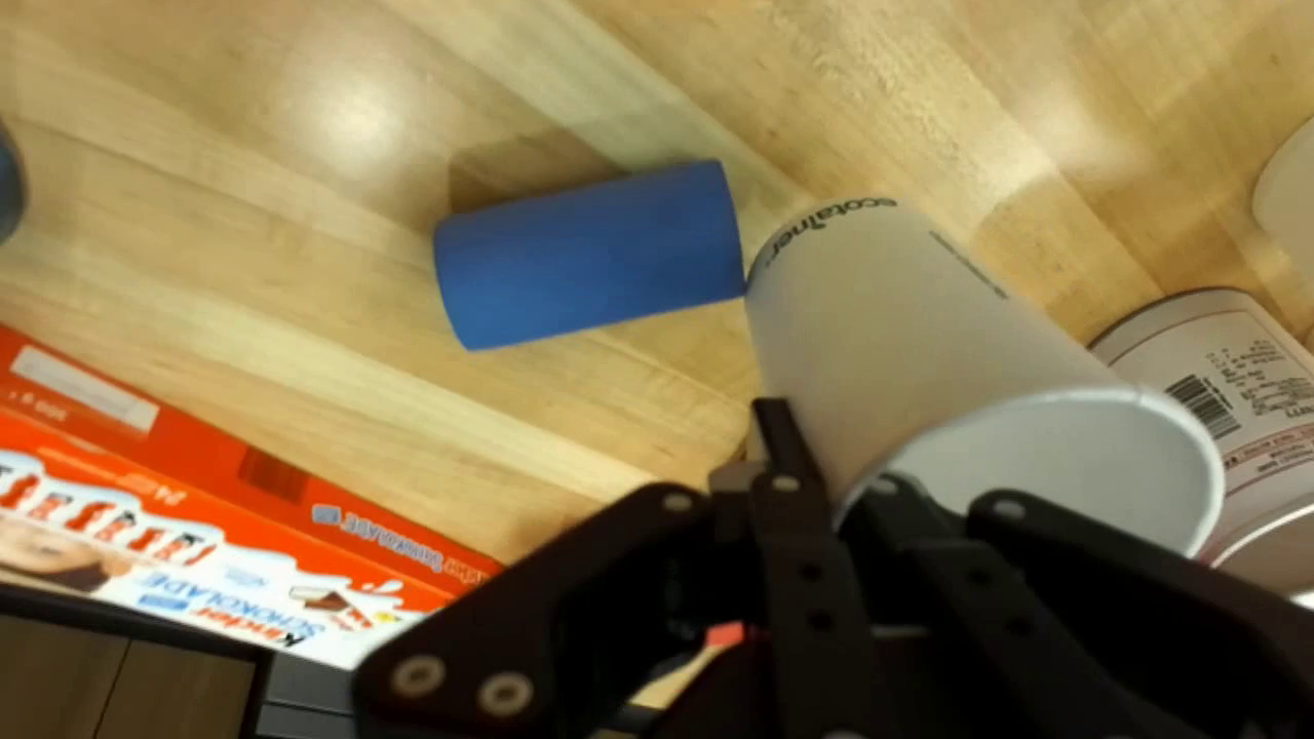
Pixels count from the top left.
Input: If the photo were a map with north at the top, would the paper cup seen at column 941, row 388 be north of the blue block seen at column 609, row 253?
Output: No.
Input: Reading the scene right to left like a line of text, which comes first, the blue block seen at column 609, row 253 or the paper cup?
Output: The paper cup.
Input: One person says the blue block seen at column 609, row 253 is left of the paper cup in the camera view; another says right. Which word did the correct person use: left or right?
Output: Left.
